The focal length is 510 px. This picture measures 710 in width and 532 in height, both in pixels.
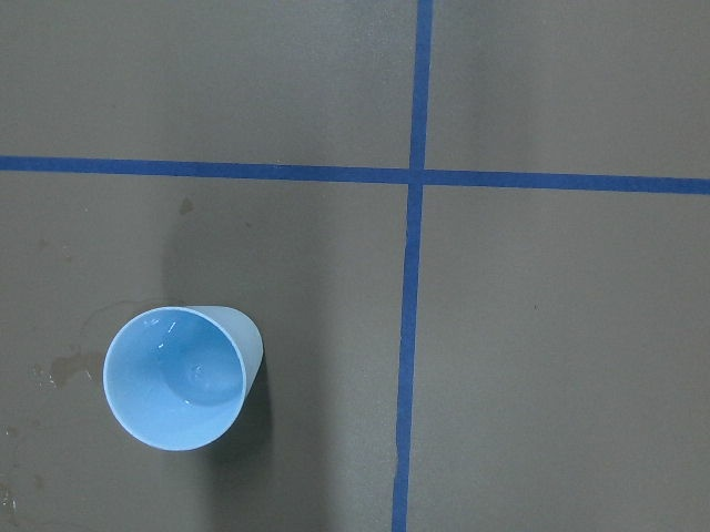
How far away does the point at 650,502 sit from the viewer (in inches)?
13.50

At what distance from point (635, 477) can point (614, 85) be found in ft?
0.853

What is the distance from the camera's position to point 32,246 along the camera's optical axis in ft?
1.166

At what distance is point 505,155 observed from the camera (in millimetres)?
336

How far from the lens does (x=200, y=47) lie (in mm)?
343

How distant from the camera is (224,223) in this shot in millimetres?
348

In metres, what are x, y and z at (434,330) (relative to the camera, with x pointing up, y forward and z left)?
(-0.045, 0.344, -0.053)

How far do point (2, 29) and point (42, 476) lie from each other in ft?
1.031

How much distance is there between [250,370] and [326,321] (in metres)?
0.072

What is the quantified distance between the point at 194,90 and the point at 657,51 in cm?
30.4

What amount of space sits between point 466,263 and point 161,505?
0.273 metres

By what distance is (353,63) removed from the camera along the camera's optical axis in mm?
338

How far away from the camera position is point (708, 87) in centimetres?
32.8

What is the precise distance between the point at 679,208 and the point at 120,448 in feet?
1.356

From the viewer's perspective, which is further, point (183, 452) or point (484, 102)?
point (183, 452)

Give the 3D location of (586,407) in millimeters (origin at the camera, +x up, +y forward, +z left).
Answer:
(-96, 342, -154)

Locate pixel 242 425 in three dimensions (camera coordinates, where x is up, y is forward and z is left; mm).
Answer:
(-112, 356, 79)

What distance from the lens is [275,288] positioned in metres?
0.349

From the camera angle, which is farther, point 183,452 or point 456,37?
point 183,452

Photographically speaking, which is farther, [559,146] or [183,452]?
[183,452]

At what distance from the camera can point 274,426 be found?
13.96 inches
